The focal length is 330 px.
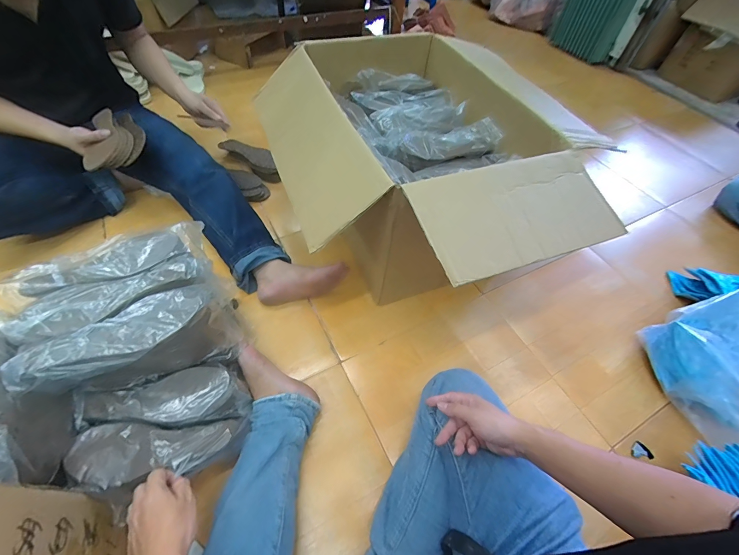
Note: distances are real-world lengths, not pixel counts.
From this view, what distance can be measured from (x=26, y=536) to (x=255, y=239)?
581 mm

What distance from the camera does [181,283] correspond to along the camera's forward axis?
1.746ft

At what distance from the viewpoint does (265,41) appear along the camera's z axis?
157.1 centimetres

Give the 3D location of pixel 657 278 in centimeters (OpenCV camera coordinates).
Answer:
(79.4, 0.2, 92.4)

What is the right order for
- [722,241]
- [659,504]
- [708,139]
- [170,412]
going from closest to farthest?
[659,504] < [170,412] < [722,241] < [708,139]

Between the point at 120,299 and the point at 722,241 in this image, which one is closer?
the point at 120,299

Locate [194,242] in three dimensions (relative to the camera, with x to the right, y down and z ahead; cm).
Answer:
(-32.7, -6.5, 62.6)

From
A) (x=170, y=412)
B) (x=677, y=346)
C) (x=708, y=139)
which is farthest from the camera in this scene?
(x=708, y=139)

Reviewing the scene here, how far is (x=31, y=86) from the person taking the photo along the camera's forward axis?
2.493ft

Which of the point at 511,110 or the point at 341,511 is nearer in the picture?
the point at 341,511

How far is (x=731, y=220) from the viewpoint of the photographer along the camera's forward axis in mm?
1028

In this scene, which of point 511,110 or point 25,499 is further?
point 511,110

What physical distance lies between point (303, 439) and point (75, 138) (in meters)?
0.82

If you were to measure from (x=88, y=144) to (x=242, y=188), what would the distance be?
0.36 metres

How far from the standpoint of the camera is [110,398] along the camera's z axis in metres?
0.54

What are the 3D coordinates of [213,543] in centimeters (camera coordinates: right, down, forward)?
(-20.8, 35.5, 44.7)

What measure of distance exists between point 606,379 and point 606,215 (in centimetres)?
39.4

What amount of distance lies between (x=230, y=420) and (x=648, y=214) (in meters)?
1.32

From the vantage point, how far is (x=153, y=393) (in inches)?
21.33

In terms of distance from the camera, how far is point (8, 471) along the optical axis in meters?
0.38

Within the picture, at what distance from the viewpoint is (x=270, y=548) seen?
0.45 metres

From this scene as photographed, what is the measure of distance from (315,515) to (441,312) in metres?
0.49

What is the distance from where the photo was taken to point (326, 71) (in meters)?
0.88
